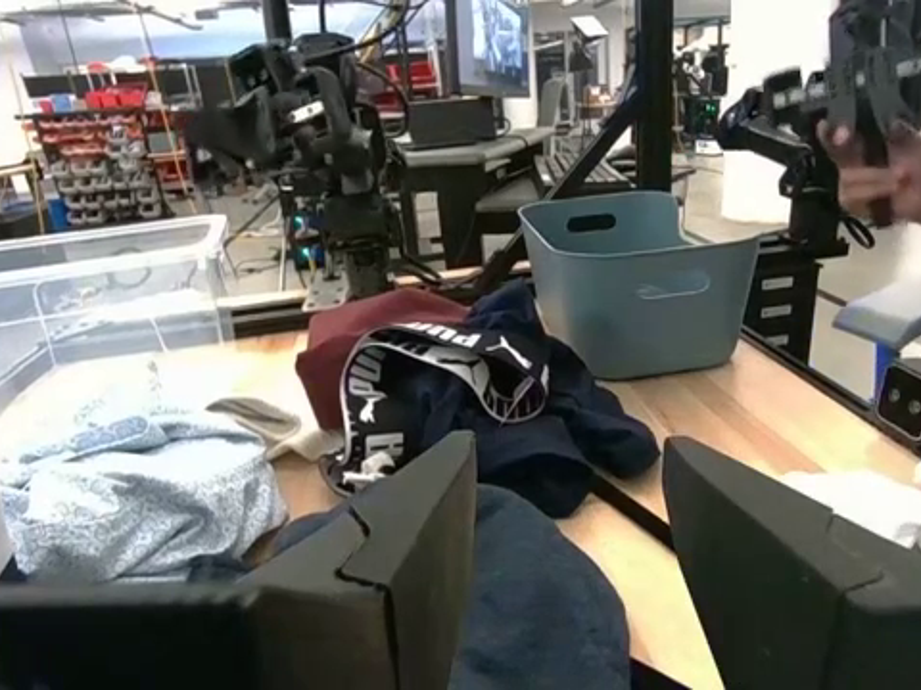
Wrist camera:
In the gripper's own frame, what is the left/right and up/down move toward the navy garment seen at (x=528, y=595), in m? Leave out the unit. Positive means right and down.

(-0.003, 0.181)

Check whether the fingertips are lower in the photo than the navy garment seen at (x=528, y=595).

no

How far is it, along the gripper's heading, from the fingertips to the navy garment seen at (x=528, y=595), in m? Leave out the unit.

0.171

